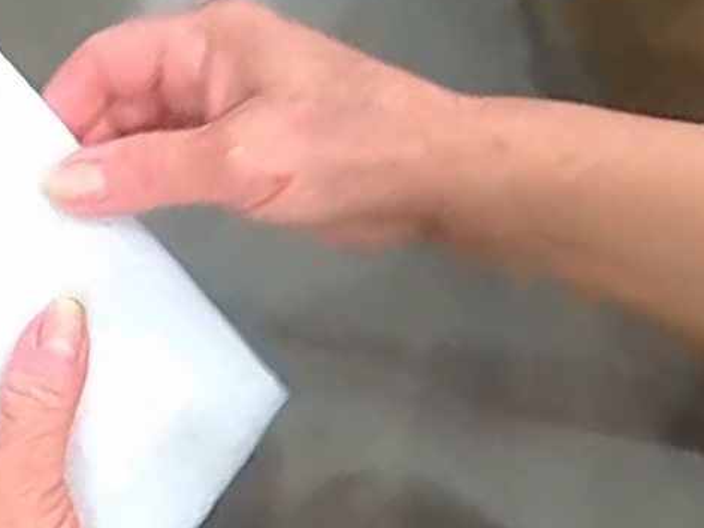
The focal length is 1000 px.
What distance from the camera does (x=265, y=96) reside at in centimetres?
25.7

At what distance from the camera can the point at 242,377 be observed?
308 mm

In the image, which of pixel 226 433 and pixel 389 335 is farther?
pixel 389 335

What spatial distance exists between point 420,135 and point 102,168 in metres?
0.08

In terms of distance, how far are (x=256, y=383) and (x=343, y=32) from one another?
0.55m

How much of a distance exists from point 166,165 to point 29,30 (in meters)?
0.57

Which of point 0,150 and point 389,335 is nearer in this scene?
point 0,150

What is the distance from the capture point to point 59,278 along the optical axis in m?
0.27

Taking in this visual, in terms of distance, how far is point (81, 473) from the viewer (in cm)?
27.3

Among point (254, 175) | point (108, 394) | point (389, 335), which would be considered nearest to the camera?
point (254, 175)

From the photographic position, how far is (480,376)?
69.2 cm

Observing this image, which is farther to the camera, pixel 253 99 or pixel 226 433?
pixel 226 433

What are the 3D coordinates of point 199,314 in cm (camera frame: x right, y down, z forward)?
(-4.6, 1.5, 30.0)

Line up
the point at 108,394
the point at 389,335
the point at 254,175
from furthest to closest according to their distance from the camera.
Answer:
the point at 389,335 → the point at 108,394 → the point at 254,175

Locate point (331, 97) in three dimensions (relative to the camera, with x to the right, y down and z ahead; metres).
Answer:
(-0.006, -0.043, 0.256)

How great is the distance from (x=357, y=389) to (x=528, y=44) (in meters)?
0.34

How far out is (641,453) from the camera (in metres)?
0.70

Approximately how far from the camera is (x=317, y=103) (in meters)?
0.26

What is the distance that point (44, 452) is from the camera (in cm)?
24.3

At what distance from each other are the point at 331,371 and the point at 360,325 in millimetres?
37

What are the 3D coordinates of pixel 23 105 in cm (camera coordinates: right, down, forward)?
(-9.0, -4.3, 26.2)

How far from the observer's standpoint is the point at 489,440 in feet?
2.26

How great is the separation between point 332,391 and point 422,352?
65 mm
